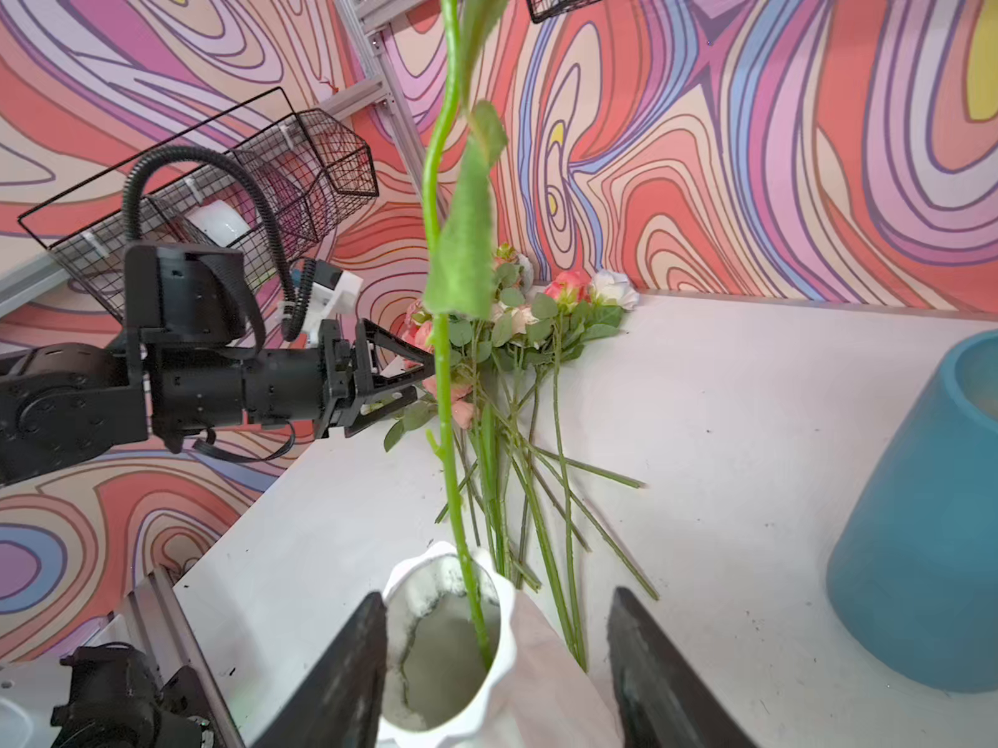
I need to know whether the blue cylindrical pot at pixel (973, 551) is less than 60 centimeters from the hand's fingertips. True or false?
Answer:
true
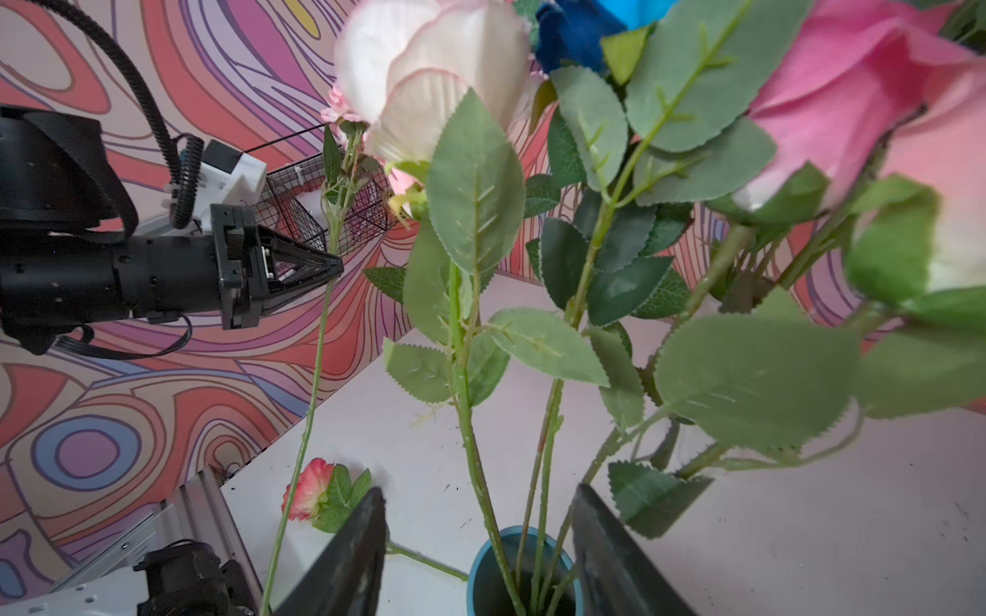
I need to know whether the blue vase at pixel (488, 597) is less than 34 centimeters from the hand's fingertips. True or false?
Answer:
true
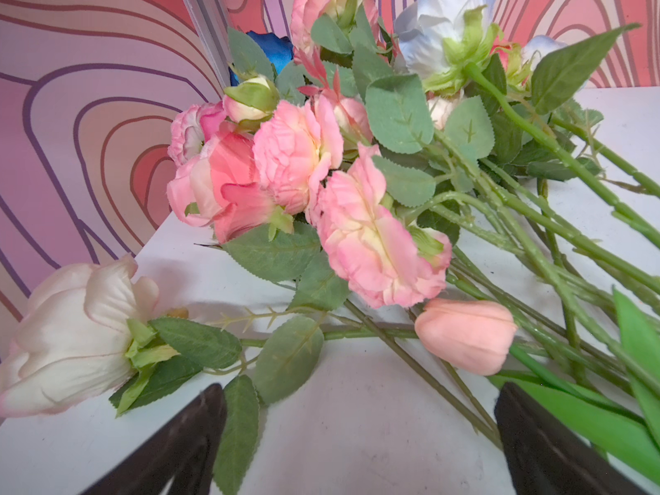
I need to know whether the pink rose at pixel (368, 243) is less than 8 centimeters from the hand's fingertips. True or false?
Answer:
true
